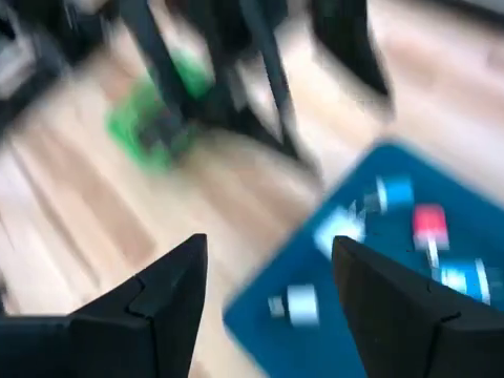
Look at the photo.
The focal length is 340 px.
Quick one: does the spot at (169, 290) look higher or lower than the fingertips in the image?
lower
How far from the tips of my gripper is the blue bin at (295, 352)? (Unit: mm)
293
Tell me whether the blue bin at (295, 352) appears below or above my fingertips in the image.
below
